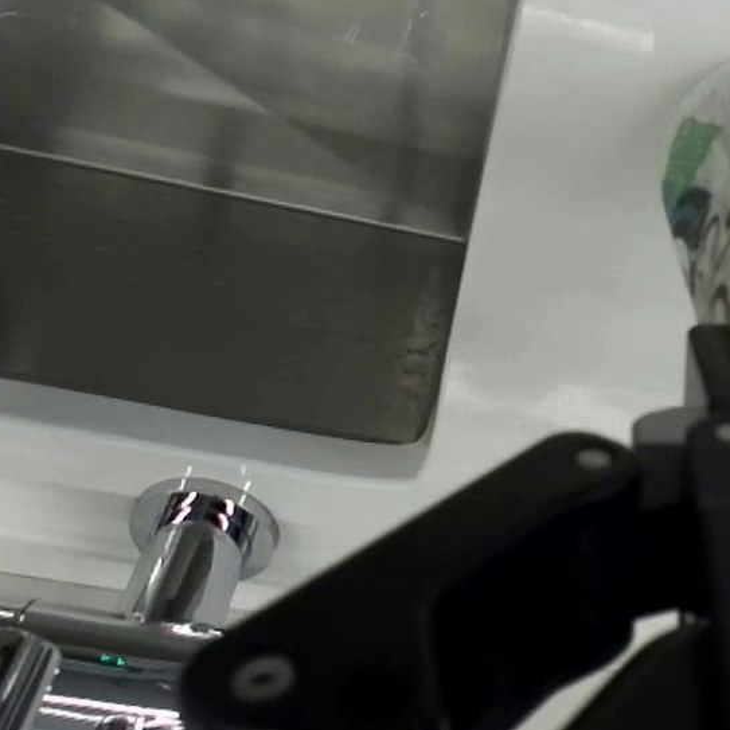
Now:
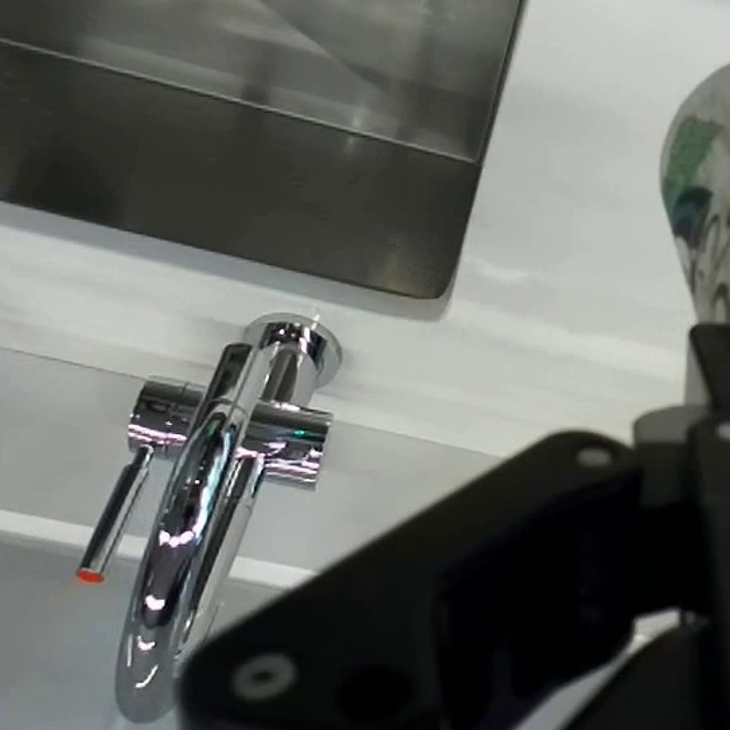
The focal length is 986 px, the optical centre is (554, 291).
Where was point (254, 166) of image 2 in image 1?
[166, 263]
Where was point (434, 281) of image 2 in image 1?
[414, 415]
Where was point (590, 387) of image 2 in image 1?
hidden
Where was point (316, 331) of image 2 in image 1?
[243, 504]
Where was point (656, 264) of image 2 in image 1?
out of view
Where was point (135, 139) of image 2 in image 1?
[1, 234]
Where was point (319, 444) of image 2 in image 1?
hidden
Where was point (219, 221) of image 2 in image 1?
[106, 345]
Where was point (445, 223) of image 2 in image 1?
[429, 330]
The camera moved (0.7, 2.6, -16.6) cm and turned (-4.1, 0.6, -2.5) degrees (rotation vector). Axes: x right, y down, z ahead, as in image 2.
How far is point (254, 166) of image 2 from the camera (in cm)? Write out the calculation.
In image 1: (166, 263)
Lens distortion: small
Without the rotation = (166, 263) rotated by (4.1, -0.6, 2.5) degrees = (155, 175)
Shift in x = 155 - 254 = -99 px
Pixels from centre = 155 - 554 = -399 px
Depth = (focal length · move right - pixels from centre · move ahead) / shift = (986 · 0.7 - (-399) · (-16.6)) / (-99) = (690.2 - 6623.4) / (-99) = -5933.2 / (-99) = 59.9 cm
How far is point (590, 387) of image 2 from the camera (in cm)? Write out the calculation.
In image 1: hidden, so can't triangulate
Depth ≈ 55.9 cm
